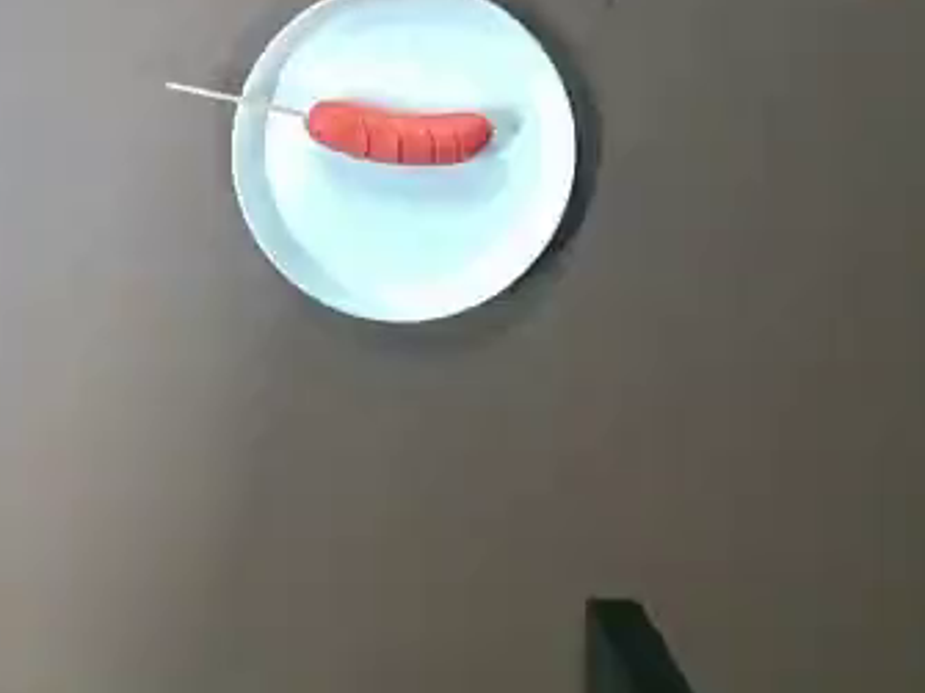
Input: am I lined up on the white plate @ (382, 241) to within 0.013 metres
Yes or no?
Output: No.
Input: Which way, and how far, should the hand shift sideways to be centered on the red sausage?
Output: Right 0.020 metres.
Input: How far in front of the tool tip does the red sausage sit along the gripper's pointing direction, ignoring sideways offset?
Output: 0.414 metres.
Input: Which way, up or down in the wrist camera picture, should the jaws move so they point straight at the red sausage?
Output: Up.
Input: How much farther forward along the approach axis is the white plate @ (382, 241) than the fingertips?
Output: 0.444 metres.
